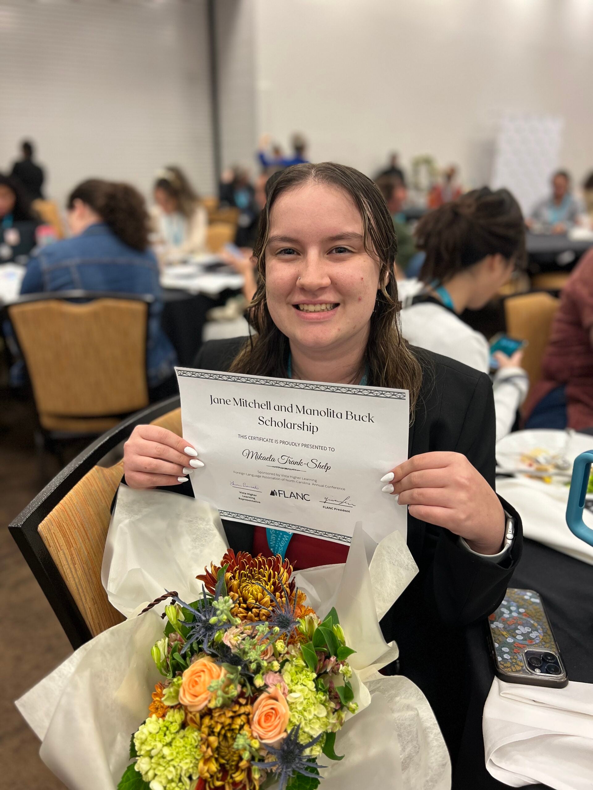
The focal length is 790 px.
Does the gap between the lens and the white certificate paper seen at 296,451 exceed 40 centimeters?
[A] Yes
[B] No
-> [A] Yes
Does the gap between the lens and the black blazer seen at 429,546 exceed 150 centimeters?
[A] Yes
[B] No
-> [B] No
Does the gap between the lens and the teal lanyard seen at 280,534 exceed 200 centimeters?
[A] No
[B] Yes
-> [A] No
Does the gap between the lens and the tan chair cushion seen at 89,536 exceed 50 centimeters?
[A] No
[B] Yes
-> [B] Yes
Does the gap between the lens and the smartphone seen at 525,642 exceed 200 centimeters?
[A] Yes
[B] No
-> [B] No
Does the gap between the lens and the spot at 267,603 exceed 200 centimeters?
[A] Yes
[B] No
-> [B] No
